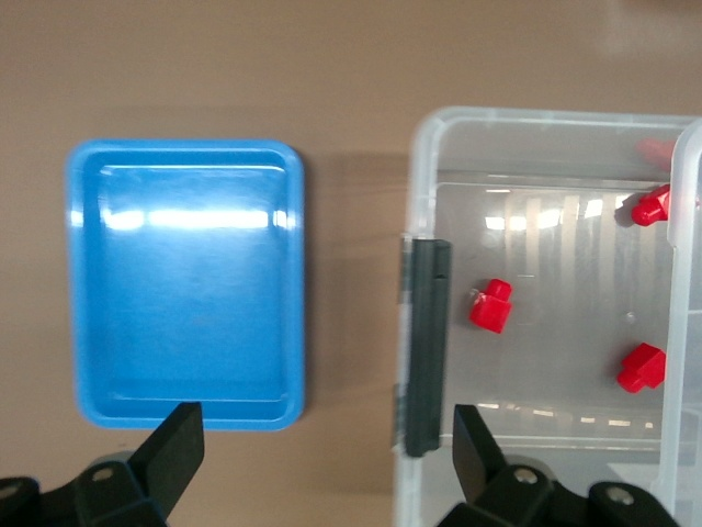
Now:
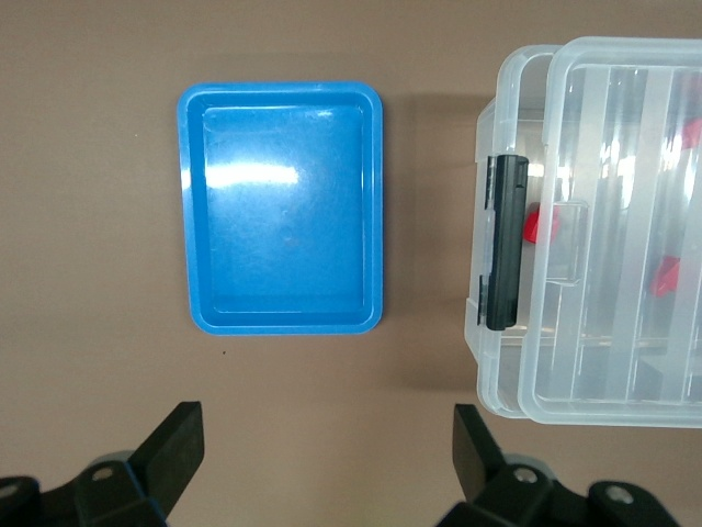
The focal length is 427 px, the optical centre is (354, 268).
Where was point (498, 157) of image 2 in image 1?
[413, 241]
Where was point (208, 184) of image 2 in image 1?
[107, 251]
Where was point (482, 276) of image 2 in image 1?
[398, 384]
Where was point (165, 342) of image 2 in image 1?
[51, 432]
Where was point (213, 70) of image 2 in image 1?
[114, 124]
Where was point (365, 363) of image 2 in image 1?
[287, 462]
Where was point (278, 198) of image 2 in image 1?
[186, 268]
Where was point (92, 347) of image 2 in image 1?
out of view
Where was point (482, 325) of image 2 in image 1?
[398, 446]
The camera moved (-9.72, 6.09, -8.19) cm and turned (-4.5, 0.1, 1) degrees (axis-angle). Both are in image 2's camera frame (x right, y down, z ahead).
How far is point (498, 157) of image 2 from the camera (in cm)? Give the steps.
In image 1: (413, 241)
Lens distortion: small
Corrected for the turn = (413, 241) rotated by (4.5, -0.1, -1) degrees = (412, 206)
Disparity in x = 412 - 498 = -86 px
Pixels from centre = 412 - 354 = 58 px
Depth = (focal length * move right - pixels from centre * move ahead) / disparity = (427 * (-9.72) - 58 * (-8.19)) / (-86) = (-4150.44 - (-475.02)) / (-86) = -3675.42 / (-86) = 42.7 cm
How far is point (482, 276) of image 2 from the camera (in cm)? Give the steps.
In image 1: (398, 384)
Lens distortion: small
Corrected for the turn = (398, 384) rotated by (4.5, -0.1, -1) degrees = (398, 348)
Disparity in x = 398 - 482 = -84 px
Pixels from centre = 398 - 354 = 44 px
Depth = (focal length * move right - pixels from centre * move ahead) / disparity = (427 * (-9.72) - 44 * (-8.19)) / (-84) = (-4150.44 - (-360.36)) / (-84) = -3790.08 / (-84) = 45.1 cm
